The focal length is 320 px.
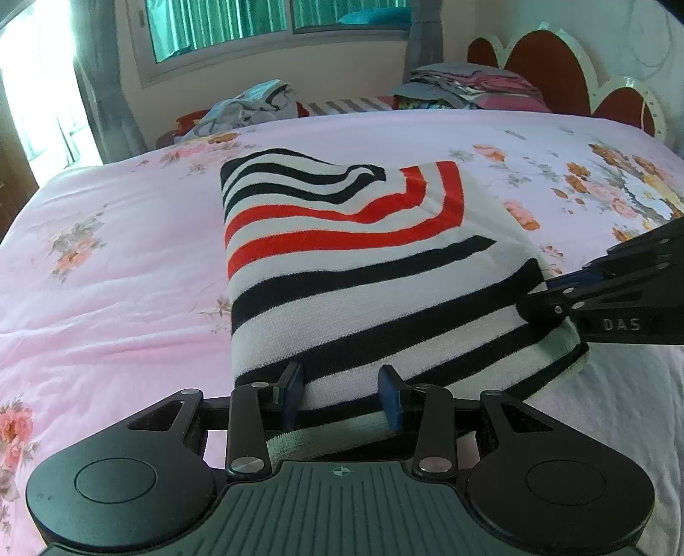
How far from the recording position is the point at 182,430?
70mm

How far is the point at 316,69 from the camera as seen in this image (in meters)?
1.48

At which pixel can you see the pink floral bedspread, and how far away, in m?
(107, 265), 0.259 m

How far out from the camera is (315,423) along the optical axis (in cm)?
13.0

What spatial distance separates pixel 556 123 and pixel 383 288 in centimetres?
75.5

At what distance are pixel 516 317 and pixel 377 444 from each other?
0.387ft

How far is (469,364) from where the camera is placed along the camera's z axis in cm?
15.5

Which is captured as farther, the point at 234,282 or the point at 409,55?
the point at 409,55

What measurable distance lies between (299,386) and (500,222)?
0.20 metres

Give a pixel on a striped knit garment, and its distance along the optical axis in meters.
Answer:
(354, 273), 0.182 meters

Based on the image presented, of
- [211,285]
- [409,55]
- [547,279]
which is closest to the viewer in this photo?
[547,279]

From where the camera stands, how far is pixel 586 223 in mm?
289

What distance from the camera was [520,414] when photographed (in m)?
0.08

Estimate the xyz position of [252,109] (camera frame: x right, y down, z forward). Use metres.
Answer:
(-0.379, -0.789, 1.148)

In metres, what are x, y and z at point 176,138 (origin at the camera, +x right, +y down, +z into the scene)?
(-0.668, -0.632, 1.048)

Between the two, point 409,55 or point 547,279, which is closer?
point 547,279

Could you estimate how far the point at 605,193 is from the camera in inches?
13.69

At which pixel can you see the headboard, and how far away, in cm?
(546,64), 101.9 cm

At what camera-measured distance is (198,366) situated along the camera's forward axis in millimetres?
188

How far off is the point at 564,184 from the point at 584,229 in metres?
0.12
